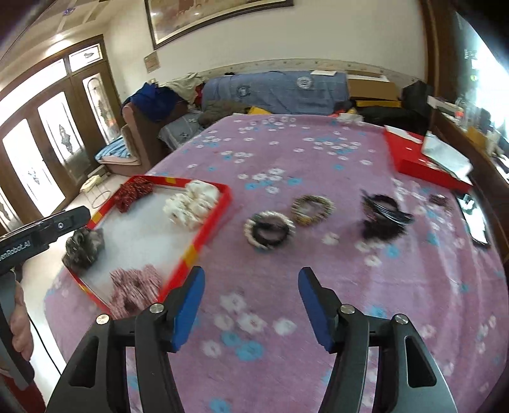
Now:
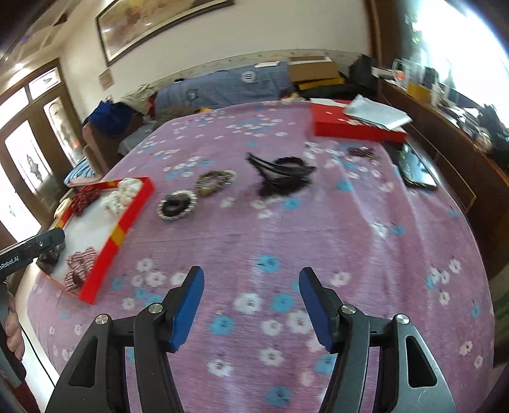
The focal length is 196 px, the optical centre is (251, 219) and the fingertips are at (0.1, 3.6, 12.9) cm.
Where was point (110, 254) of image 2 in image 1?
[180, 280]
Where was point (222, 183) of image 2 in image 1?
[323, 213]
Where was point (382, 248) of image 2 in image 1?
[454, 305]
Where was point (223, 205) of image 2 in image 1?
[326, 241]
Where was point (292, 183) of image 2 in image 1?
[392, 228]
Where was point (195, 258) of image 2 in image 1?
[303, 303]
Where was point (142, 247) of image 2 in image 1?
[227, 278]
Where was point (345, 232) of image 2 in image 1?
[433, 288]
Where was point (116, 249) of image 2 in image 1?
[187, 273]
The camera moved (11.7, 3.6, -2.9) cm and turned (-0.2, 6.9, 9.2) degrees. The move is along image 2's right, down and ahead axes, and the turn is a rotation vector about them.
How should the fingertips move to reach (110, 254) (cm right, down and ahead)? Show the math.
Same point in image 1: (180, 280)
Lens distortion: too large to triangulate
Estimated depth ~ 24.6 cm
Right of the camera ~ -22.1 cm
Down from the camera ~ 5.6 cm
Offset = (right, down, depth) - fingertips = (-22.1, 5.6, 24.6) - (0.1, 3.6, 12.9) = (-22.2, 2.0, 11.7) cm
Between the fingers? no
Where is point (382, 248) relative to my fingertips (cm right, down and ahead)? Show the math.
Same point in image 1: (454, 305)
Lens distortion: too large to triangulate
Estimated depth ~ 19.1 cm
Right of the camera ~ 15.4 cm
Down from the camera ~ 3.5 cm
Offset = (right, down, depth) - fingertips = (15.4, 3.5, 19.1) - (0.1, 3.6, 12.9) = (15.3, -0.1, 6.2) cm
Between the fingers? no
